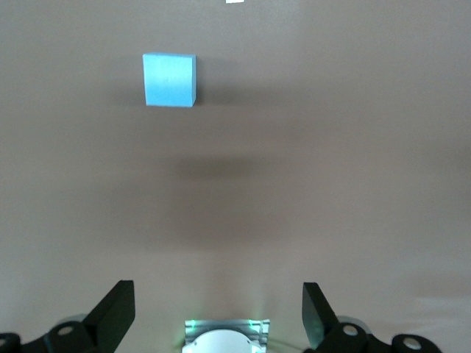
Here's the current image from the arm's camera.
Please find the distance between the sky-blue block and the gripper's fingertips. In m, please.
Estimated at 0.284 meters.
